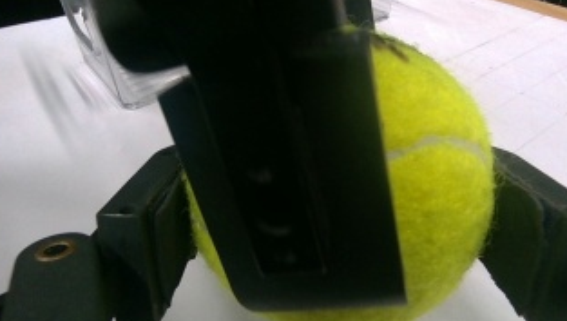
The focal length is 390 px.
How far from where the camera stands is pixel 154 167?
0.09 metres

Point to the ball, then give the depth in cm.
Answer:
(430, 185), 5.3 cm

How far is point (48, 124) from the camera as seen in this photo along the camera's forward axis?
233mm

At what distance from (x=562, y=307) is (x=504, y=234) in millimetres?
15

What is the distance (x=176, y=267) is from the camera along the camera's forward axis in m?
0.08

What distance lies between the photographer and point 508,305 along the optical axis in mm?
142

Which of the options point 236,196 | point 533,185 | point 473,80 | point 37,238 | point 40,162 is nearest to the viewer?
point 236,196

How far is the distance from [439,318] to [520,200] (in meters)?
0.09

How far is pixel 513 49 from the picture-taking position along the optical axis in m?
0.30

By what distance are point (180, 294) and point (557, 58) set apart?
0.31 metres

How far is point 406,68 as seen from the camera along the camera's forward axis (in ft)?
0.18

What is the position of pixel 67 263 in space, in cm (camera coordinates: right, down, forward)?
(-3.4, 1.6, 6.3)

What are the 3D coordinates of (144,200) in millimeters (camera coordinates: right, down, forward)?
(-25, 7, 73)

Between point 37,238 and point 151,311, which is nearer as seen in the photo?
point 151,311

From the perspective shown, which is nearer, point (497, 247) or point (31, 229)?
point (497, 247)

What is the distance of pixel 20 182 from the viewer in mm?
196

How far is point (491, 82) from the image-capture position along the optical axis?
10.35 inches

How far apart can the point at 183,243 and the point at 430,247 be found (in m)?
0.05
